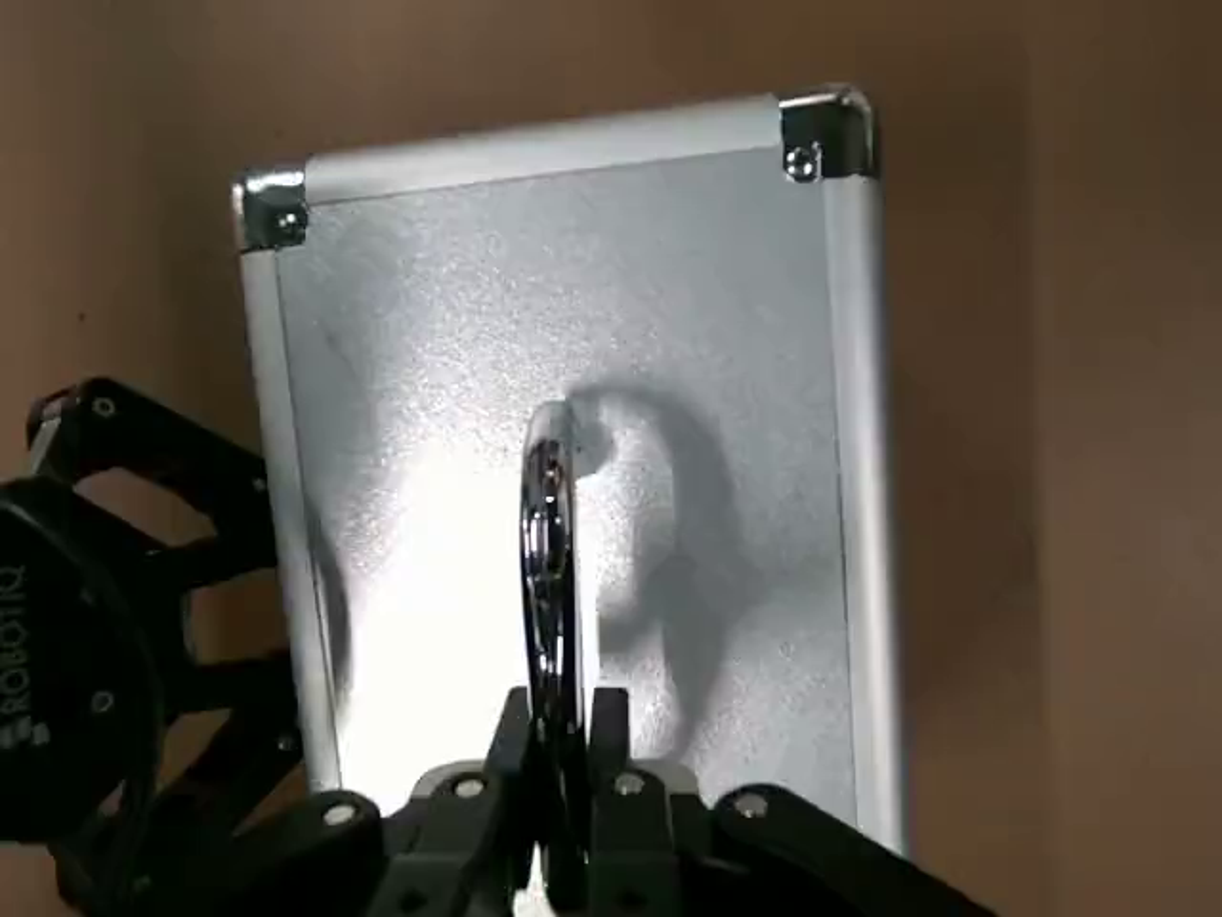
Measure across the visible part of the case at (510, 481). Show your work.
Physical size ~ 14.8 cm
Opposite edges: (272, 490), (886, 467)
Size in the image = sqrt((886 - 272)**2 + (490 - 467)**2) = 614 px
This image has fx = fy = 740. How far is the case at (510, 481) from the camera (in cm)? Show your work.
Depth = focal length * physical size / size in the image = 740 * 14.8 / 614 = 17.8 cm
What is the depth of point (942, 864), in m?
0.33
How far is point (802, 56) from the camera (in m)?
0.30
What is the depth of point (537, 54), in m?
0.32
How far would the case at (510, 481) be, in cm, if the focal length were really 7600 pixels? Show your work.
Depth = focal length * physical size / size in the image = 7600 * 14.8 / 614 = 183.2 cm
